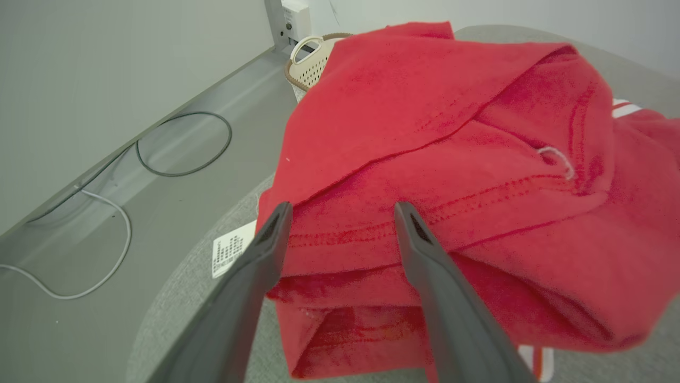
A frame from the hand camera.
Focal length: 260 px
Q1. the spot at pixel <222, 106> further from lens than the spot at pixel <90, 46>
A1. Yes.

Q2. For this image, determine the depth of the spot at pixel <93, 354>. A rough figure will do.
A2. 41 cm.

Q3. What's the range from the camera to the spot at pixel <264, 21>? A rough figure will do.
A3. 68 cm.

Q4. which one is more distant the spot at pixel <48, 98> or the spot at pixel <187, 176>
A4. The spot at pixel <187, 176>.

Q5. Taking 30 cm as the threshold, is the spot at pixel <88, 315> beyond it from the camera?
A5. Yes.

